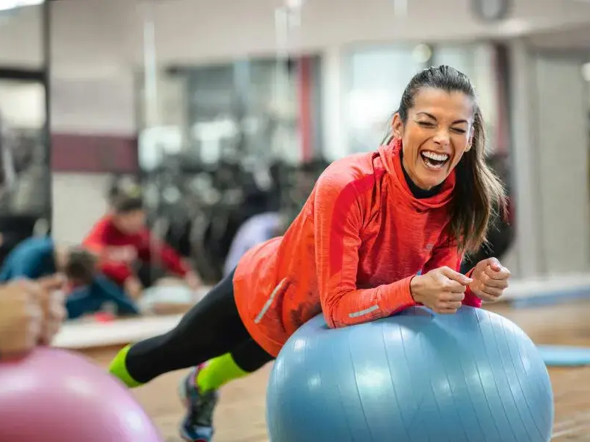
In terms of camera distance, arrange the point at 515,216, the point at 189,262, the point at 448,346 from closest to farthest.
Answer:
1. the point at 448,346
2. the point at 189,262
3. the point at 515,216

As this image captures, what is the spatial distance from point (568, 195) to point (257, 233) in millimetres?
4571

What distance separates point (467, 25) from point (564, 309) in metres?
3.09

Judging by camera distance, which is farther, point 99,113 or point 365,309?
point 99,113

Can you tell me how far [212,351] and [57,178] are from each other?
423 centimetres

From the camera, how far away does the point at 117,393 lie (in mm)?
1464

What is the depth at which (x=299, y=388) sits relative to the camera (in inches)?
70.7

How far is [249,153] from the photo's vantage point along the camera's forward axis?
7.61m

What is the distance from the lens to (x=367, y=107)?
830 cm

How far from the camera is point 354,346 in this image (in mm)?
1756

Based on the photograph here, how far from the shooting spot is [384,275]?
200 centimetres

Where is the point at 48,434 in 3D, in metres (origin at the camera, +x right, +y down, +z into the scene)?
(-0.41, 0.35, 1.35)

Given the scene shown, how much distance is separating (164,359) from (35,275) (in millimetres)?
2991

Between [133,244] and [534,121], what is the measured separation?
189 inches

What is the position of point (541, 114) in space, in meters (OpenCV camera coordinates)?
(2.75, -1.19, 9.10)

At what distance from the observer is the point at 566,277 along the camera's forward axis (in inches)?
361

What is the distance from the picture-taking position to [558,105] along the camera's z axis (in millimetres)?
9198

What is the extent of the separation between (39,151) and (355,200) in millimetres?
4646

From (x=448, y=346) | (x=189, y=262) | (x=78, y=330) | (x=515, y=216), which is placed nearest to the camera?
(x=448, y=346)

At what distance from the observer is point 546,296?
7.90 m

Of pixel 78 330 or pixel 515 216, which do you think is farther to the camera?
pixel 515 216

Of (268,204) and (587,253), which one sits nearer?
(268,204)

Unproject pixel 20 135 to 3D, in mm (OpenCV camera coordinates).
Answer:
(-1991, -617, 5939)
